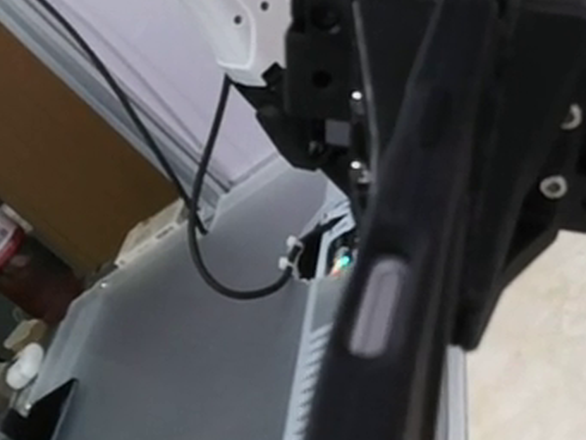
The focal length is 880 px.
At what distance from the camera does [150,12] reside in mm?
789

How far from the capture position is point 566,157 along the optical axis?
0.685ft

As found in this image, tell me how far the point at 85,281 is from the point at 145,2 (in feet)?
1.27

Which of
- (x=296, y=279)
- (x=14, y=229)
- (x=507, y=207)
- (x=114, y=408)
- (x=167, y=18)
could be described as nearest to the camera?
(x=507, y=207)

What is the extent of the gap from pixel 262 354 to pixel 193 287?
189mm

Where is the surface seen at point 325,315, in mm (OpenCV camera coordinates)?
(22, 64, 587)

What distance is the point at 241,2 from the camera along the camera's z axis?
1.654 feet

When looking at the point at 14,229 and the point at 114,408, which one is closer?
the point at 114,408

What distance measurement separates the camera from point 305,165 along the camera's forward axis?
22.61 inches

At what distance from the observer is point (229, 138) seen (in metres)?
0.87

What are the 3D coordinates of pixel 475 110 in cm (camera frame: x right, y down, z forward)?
(3.0, -1.8, 14.2)

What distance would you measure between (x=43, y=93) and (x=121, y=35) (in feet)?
2.81

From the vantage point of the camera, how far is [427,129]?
0.445ft

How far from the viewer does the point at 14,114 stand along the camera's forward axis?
162.2 cm

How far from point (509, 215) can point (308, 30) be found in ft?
0.26

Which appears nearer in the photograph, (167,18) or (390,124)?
(390,124)

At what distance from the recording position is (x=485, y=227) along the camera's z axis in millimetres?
171

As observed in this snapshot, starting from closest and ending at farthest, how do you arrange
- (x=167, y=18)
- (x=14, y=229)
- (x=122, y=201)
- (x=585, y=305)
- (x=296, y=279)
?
(x=585, y=305), (x=296, y=279), (x=167, y=18), (x=14, y=229), (x=122, y=201)

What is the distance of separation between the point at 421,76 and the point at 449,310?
0.167ft

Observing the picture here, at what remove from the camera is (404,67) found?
0.19 metres

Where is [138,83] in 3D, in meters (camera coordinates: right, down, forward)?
(-0.150, -0.132, 0.836)

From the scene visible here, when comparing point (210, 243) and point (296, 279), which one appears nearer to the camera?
point (296, 279)

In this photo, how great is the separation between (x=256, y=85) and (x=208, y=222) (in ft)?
1.18
